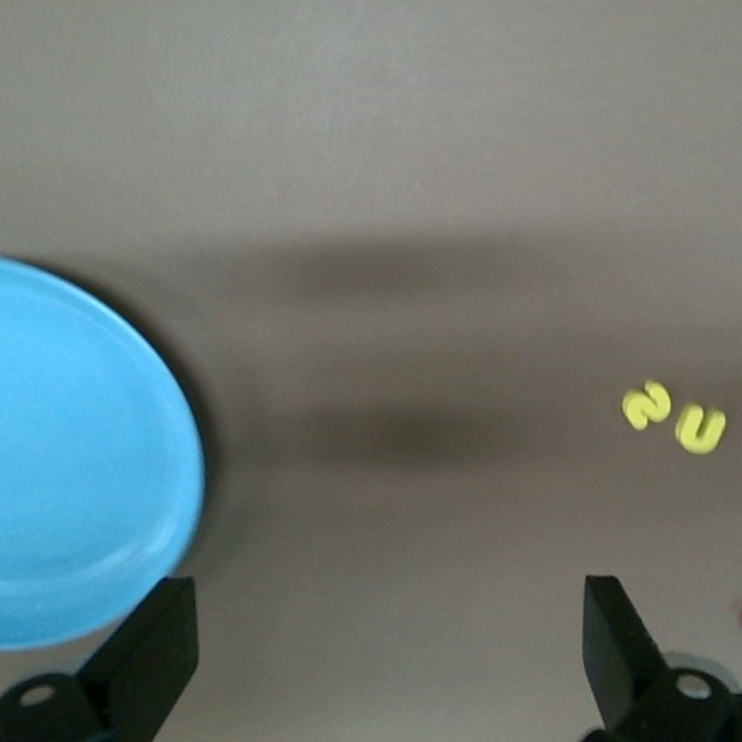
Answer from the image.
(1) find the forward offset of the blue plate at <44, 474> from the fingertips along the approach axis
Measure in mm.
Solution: About 156 mm along the axis.
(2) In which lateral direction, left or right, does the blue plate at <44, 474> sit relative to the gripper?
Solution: Looks like left.
